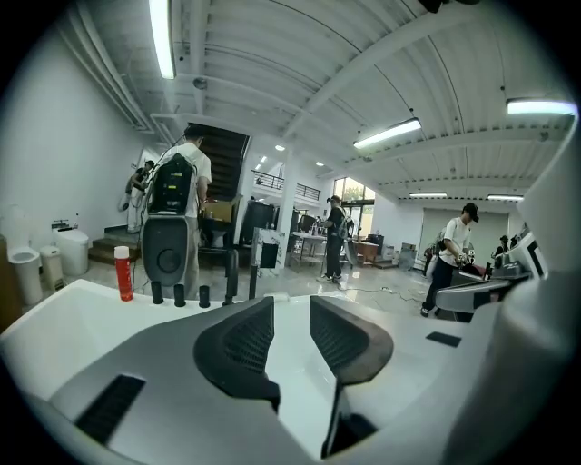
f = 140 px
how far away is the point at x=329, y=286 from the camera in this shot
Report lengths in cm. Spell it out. Two hundred seventy-two centimetres.
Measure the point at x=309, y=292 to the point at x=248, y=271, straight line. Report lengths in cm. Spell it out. One hundred thirty-seven centimetres.
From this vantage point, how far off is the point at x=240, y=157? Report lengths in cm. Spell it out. Three hundred sixty-three centimetres.
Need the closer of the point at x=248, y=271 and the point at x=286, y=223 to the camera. The point at x=248, y=271.
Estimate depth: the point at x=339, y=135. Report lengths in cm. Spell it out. Two hundred ninety-two centimetres.
